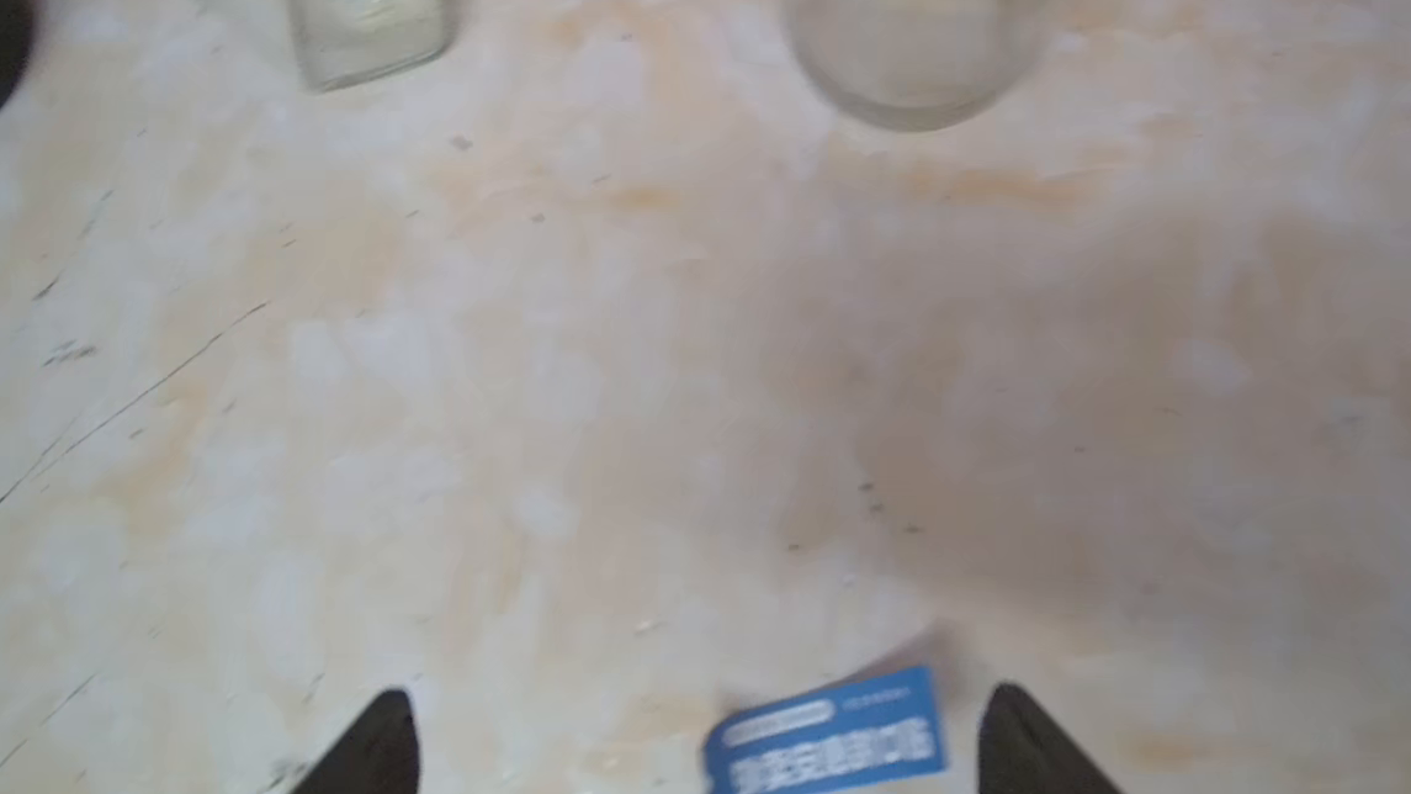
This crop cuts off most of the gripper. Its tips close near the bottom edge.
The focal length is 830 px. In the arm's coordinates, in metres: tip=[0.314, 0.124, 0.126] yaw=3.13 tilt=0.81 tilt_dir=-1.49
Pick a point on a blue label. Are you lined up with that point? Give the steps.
Blue label: pixel (825, 747)
Going straight down, the gripper lands at: (741, 664)
Error right in the image ≈ 0.020 m
Error up in the image ≈ -0.017 m
Image right, in the arm's axes = (cos(yaw), sin(yaw)) = (cos(3.13), sin(3.13)) = (-1.000, 0.012)
Image up, in the arm's axes = (-sin(yaw), cos(yaw)) = (-0.012, -1.000)
Move = error right * image right + error up * image up = 0.020 * (-1.000, 0.012) + (-0.017) * (-0.012, -1.000) = (-0.020, 0.017) m
New position = tip + move = (0.314, 0.124) + (-0.020, 0.017) = (0.294, 0.141) m
Length of the move = sqrt((-0.020)^2 + 0.017^2) = 0.026 m
Lined up (within 0.02 m)? 0.026 >= 0.02, so no
